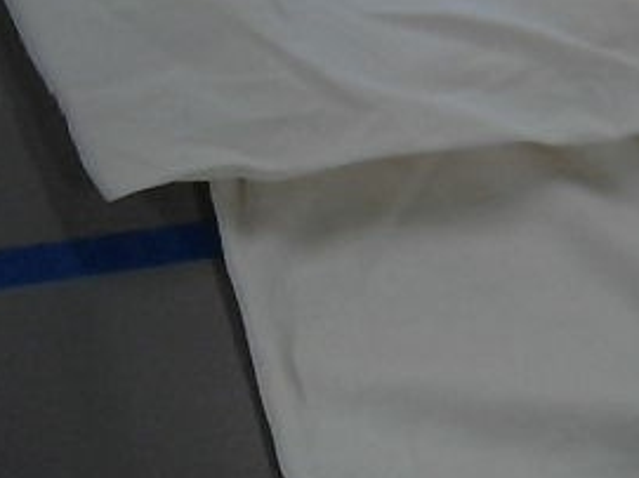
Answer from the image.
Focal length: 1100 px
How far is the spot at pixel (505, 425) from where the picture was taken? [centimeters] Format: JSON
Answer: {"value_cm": 28.1}
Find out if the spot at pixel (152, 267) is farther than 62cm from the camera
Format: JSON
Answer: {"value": false}
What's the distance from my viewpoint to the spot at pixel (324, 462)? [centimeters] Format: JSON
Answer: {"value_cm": 27.5}
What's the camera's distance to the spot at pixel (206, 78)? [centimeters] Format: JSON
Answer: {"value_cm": 28.8}
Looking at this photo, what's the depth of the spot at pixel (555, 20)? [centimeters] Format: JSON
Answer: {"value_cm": 30.7}
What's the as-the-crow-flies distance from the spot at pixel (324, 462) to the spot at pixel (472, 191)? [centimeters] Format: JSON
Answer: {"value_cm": 8.3}
